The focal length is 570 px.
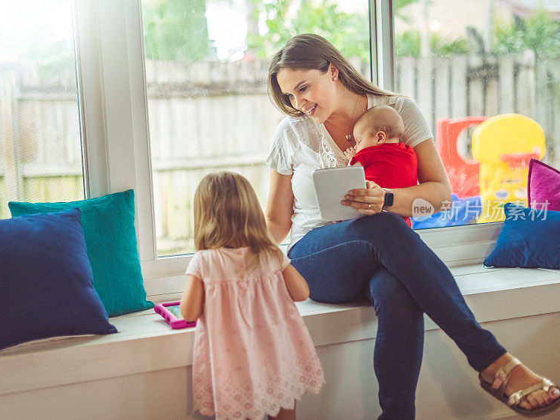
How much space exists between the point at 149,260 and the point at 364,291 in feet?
2.42

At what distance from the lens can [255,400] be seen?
133 cm

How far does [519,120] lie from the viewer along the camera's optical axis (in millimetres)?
2374

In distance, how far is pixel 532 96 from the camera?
2384 mm

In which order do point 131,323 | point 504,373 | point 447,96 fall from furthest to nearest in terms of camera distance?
point 447,96, point 131,323, point 504,373

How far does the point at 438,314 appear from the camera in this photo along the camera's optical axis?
4.66 ft

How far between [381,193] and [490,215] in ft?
3.24

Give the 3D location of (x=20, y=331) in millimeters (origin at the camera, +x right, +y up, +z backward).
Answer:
(-626, -293, -1378)

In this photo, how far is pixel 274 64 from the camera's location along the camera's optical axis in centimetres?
182

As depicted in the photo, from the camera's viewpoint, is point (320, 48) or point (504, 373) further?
point (320, 48)

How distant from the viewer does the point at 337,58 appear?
1840 mm

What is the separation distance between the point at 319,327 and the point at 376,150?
21.2 inches

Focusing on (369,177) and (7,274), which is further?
(369,177)

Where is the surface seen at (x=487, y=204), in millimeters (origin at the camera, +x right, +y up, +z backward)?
(849, 24, -2338)

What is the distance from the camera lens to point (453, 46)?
227 cm

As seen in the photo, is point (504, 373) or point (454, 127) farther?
point (454, 127)

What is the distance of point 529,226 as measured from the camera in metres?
2.10

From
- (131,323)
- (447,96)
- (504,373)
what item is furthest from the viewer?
(447,96)

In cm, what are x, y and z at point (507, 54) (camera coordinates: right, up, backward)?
(93, 63, -233)

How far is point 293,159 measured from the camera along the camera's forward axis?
187 cm

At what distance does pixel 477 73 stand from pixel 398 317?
1.29m

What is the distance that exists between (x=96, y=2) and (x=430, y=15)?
125 centimetres

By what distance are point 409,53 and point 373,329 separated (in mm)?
1121
